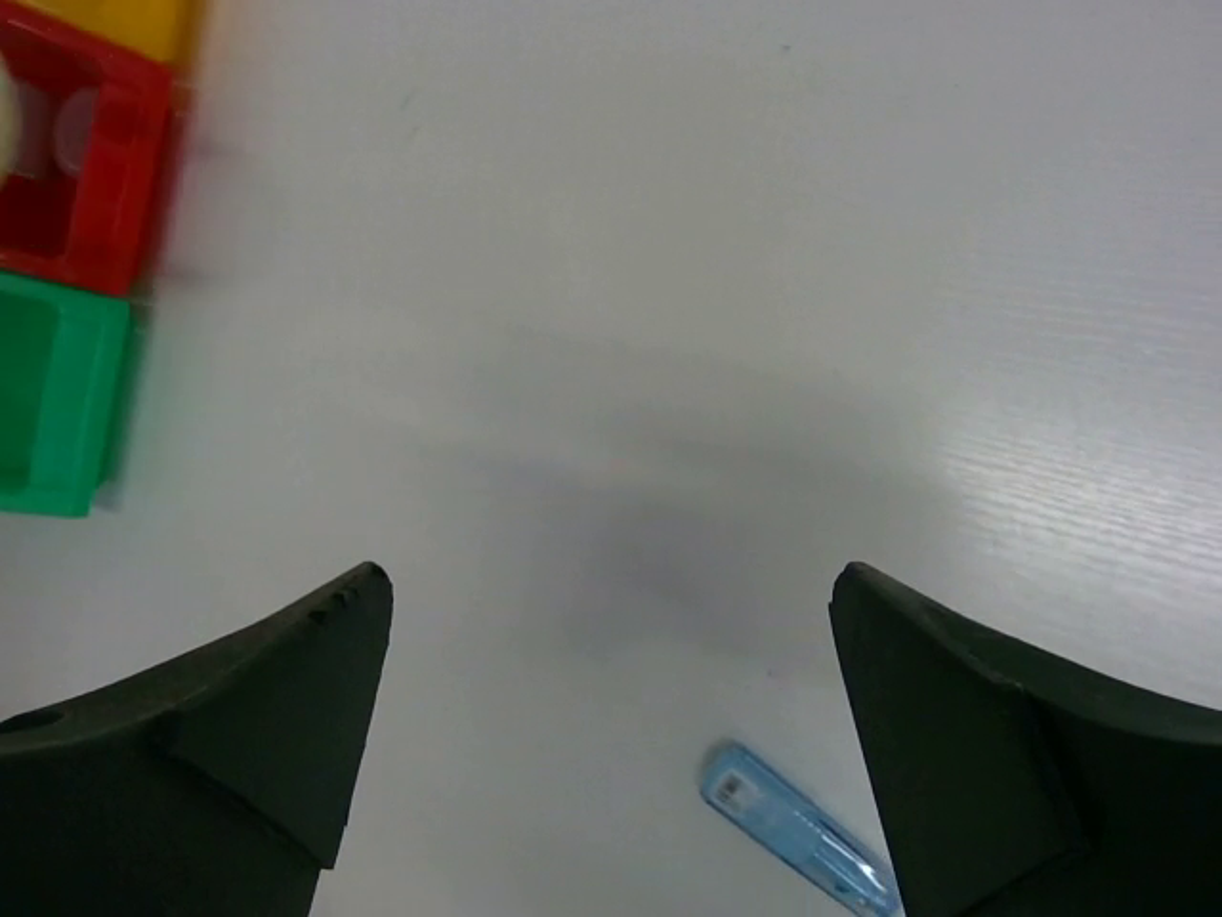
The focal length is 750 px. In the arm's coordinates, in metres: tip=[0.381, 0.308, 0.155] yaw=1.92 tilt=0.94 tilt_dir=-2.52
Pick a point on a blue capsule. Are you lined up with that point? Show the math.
Blue capsule: pixel (793, 831)
Where the gripper would land if lowered straight down: (757, 537)
Error right in the image ~ 0.014 m
Error up in the image ~ -0.111 m
Image right, in the arm's axes = (cos(yaw), sin(yaw)) = (cos(1.92), sin(1.92)) = (-0.342, 0.940)
Image up, in the arm's axes = (-sin(yaw), cos(yaw)) = (-0.940, -0.342)
Move = error right * image right + error up * image up = 0.014 * (-0.342, 0.940) + (-0.111) * (-0.940, -0.342) = (0.100, 0.051) m
Target = tip + move = (0.381, 0.308) + (0.100, 0.051) = (0.481, 0.359) m
Distance to move = sqrt(0.100**2 + 0.051**2) = 0.112 m
Lined up (within 0.02 m)? 0.112 >= 0.02, so no
